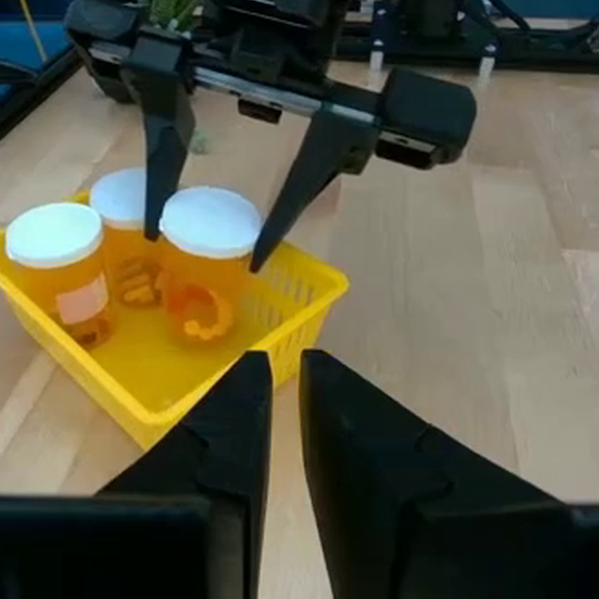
> If the orange pill bottle at pixel x=118, y=193 is the target, which direction of camera turn would worsen the aim, right or left?
Right.
> If the image were flipped horizontally, which would be further left, the orange pill bottle at pixel x=118, y=193 or the white cap at pixel x=211, y=222?
The white cap.
